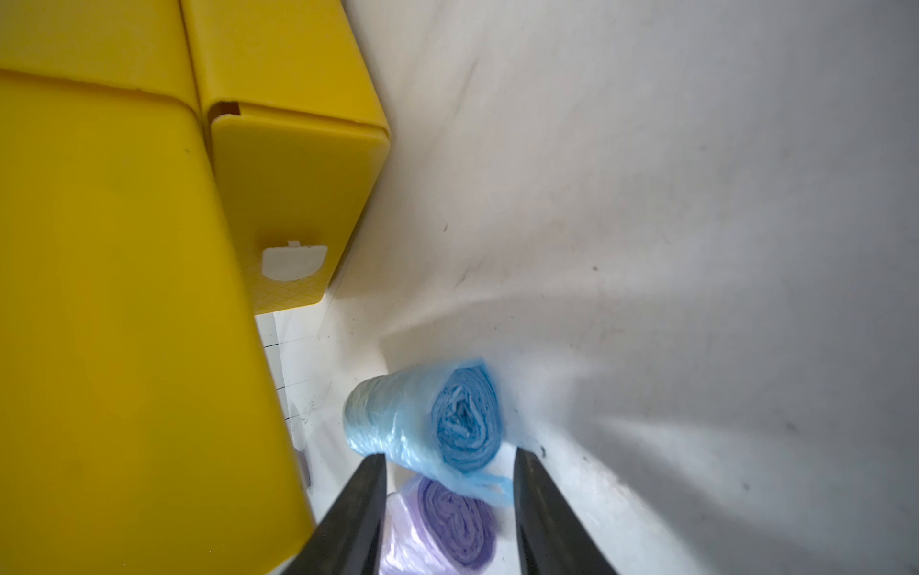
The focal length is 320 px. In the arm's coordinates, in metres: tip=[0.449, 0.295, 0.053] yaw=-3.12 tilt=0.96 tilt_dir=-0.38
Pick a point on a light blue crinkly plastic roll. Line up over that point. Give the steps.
Light blue crinkly plastic roll: pixel (422, 416)
Going straight down, the gripper lands at: (523, 433)
Offset right in the image ≈ -0.020 m
Offset up in the image ≈ 0.006 m
Image right, in the arm's axes = (cos(yaw), sin(yaw)) = (cos(-3.12), sin(-3.12)) = (-1.000, -0.022)
Image up, in the arm's axes = (-sin(yaw), cos(yaw)) = (0.022, -1.000)
Move = offset right · image right + offset up · image up = -0.020 · (-1.000, -0.022) + 0.006 · (0.022, -1.000) = (0.020, -0.006) m
Goal = tip + move = (0.449, 0.295) + (0.020, -0.006) = (0.469, 0.289) m
Distance to move = √(0.020² + (-0.006)²) = 0.021 m
Already lined up (within 0.02 m)? 0.021 ≥ 0.02, so no
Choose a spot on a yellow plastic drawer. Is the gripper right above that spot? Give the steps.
Yellow plastic drawer: pixel (148, 468)
Going straight down, the gripper lands at: (523, 433)
Offset right in the image ≈ -0.028 m
Offset up in the image ≈ 0.014 m (measured parallel to the ground, though from here the point appears below the landing spot)
Image right, in the arm's axes = (cos(yaw), sin(yaw)) = (cos(-3.12), sin(-3.12)) = (-1.000, -0.022)
Image up, in the arm's axes = (-sin(yaw), cos(yaw)) = (0.022, -1.000)
Move = offset right · image right + offset up · image up = -0.028 · (-1.000, -0.022) + 0.014 · (0.022, -1.000) = (0.028, -0.013) m
Goal = tip + move = (0.449, 0.295) + (0.028, -0.013) = (0.477, 0.282) m
Distance to move = √(0.028² + (-0.013)²) = 0.031 m
Lined up (within 0.02 m)? 0.031 ≥ 0.02, so no
